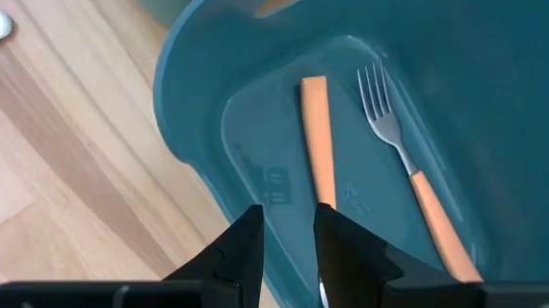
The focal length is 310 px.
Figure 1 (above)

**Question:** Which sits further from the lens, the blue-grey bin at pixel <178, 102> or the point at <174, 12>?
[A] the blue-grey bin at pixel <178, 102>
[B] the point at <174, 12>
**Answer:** [B]

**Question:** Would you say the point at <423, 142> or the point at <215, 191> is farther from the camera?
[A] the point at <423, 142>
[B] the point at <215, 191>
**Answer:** [A]

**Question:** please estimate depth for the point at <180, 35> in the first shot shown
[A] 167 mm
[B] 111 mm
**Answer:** [B]

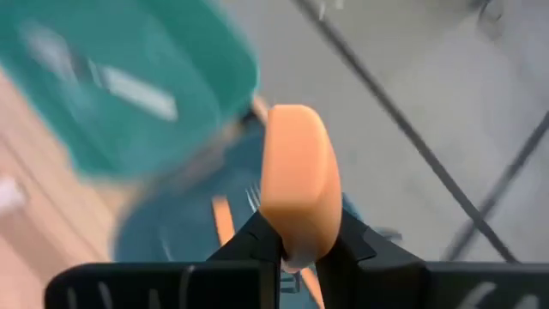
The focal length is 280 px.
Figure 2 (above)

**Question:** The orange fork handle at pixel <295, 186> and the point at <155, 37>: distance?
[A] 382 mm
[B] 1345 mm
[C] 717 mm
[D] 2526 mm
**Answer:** [A]

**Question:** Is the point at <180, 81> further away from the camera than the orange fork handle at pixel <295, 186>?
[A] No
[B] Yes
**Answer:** [B]

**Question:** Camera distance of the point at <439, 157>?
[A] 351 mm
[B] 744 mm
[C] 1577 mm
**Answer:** [C]

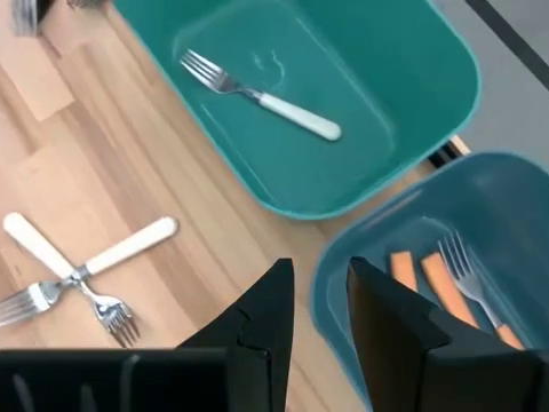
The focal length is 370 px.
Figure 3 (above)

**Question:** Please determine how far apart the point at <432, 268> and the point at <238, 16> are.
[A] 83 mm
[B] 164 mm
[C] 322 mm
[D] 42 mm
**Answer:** [C]

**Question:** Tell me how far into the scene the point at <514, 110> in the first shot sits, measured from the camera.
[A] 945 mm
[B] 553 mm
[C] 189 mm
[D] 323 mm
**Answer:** [C]

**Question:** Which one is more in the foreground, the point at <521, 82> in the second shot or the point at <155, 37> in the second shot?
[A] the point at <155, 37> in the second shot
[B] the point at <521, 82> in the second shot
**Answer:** [A]

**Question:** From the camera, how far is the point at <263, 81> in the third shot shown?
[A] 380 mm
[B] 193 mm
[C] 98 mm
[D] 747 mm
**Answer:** [A]

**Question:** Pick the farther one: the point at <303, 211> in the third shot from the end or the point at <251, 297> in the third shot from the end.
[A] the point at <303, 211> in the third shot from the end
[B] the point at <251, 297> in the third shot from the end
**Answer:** [A]

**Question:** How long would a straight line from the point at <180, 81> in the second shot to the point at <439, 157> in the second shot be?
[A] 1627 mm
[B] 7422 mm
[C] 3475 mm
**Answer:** [A]

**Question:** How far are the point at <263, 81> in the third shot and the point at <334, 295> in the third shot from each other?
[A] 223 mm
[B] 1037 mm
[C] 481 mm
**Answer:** [A]

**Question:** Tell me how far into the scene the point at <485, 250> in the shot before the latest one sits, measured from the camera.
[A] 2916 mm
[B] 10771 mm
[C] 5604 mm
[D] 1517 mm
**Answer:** [D]

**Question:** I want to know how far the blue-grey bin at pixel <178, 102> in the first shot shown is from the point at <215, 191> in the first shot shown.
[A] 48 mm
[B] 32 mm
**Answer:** [A]

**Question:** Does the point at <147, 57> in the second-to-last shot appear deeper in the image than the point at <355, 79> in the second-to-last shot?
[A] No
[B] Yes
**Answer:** [A]

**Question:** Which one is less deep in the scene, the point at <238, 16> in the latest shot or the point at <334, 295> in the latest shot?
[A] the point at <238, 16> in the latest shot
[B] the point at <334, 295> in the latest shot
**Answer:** [B]

